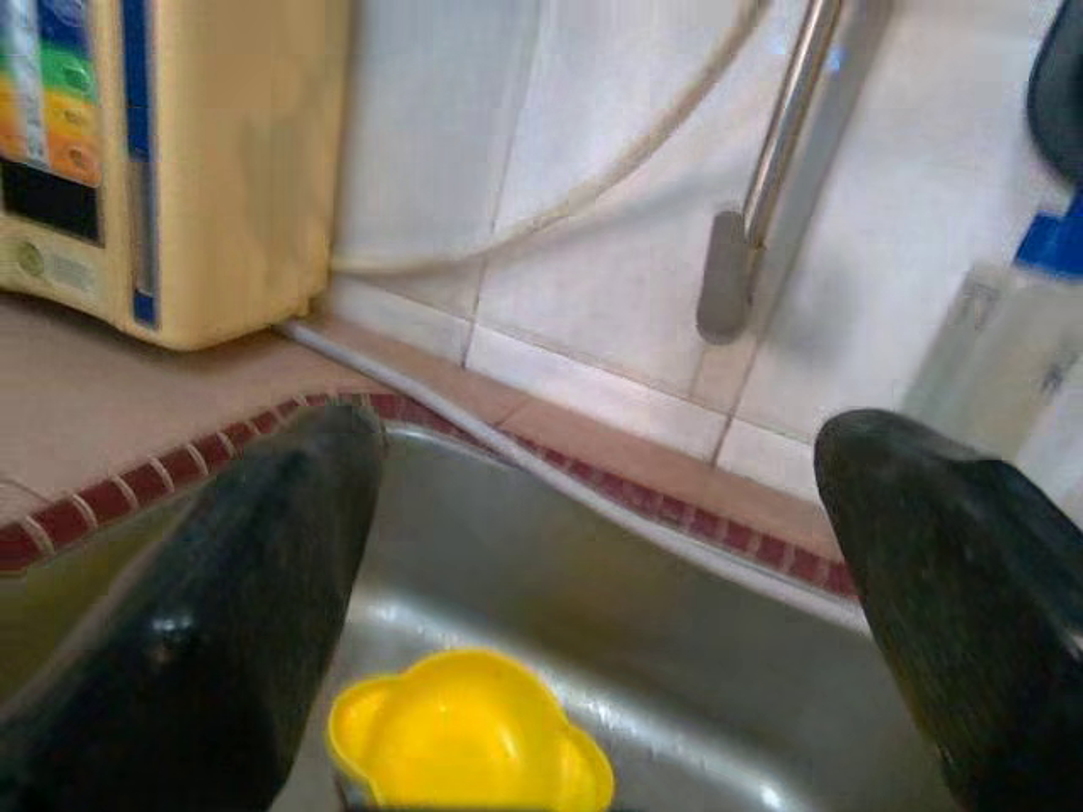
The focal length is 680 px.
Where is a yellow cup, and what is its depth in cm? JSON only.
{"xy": [464, 746], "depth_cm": 36.5}
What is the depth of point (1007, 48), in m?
0.339
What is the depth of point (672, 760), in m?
0.396
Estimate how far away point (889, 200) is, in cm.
37.4
